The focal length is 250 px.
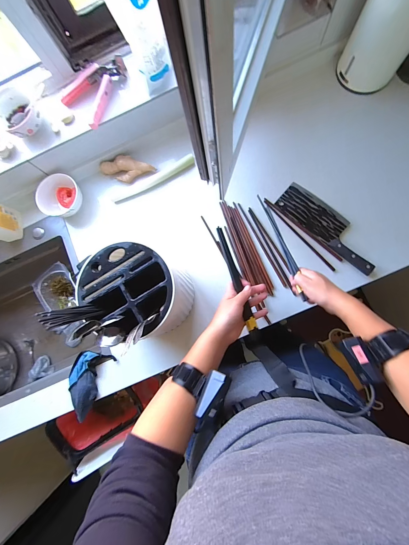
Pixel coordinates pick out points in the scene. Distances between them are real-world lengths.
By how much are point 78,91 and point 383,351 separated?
2.767 feet

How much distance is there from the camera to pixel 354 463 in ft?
0.629

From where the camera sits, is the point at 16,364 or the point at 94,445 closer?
the point at 94,445

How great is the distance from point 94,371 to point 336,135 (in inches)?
39.27

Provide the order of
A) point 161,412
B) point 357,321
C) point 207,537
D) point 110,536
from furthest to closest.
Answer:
point 357,321 > point 161,412 > point 110,536 > point 207,537

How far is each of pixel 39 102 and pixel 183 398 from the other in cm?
72.3

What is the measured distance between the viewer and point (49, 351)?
897mm

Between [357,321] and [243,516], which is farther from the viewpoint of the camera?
[357,321]

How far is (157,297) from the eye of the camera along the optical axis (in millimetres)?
455

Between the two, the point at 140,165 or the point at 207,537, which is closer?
the point at 207,537

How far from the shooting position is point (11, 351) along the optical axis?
89.5cm

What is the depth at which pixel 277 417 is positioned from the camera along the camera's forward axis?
327mm

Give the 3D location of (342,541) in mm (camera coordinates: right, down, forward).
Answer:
(88, 172, 157)

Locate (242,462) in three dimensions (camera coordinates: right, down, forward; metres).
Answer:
(0.034, 0.169, 0.219)

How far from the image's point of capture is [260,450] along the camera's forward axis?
0.228 metres

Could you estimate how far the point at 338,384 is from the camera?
1.470ft

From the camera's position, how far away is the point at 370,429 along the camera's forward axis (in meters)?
0.363

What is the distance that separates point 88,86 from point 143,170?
22.3 cm

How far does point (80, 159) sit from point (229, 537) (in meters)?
0.786

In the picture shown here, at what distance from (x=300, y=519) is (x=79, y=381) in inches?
23.73

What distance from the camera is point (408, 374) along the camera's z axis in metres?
0.351

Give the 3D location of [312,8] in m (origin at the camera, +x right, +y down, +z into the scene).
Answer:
(0.252, -0.619, 0.578)

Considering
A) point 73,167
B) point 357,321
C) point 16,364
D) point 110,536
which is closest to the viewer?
point 110,536
